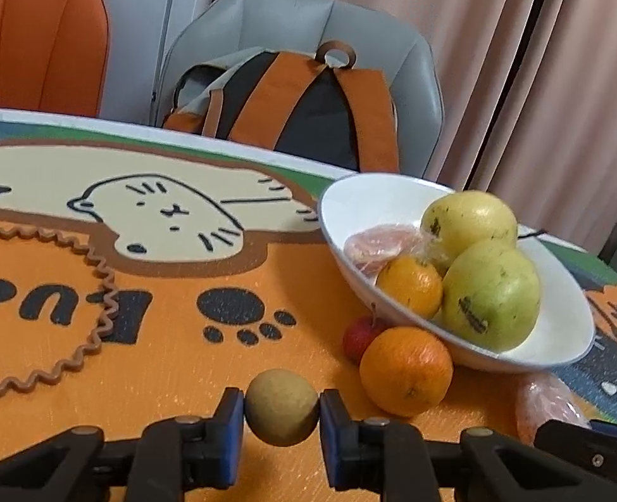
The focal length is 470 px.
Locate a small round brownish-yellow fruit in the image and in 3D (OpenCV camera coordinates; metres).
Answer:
(281, 404), at (-0.008, 0.047, 0.139)

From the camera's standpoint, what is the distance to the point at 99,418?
0.170m

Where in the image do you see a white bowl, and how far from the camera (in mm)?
(567,334), 274 mm

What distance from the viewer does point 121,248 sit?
0.872 ft

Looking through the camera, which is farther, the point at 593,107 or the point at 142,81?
the point at 593,107

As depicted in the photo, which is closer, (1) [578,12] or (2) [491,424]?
(2) [491,424]

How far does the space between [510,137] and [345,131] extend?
1.087 m

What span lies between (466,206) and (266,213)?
0.471 ft

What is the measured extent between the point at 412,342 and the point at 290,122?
19.96 inches

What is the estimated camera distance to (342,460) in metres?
0.099

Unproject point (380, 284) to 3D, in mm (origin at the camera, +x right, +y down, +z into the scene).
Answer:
(40, 18, 260)

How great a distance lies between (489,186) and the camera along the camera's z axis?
162.1cm

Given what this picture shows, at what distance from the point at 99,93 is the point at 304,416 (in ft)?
2.823

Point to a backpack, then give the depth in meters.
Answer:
(288, 106), 0.662 meters

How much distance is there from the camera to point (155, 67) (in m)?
0.927

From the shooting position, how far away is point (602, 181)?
5.390 feet

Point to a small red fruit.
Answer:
(360, 338)

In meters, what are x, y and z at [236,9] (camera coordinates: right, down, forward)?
(-0.118, -0.420, 0.733)

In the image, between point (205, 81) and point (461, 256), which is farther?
point (205, 81)

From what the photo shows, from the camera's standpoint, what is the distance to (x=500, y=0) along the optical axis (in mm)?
1251

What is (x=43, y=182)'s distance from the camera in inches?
11.94
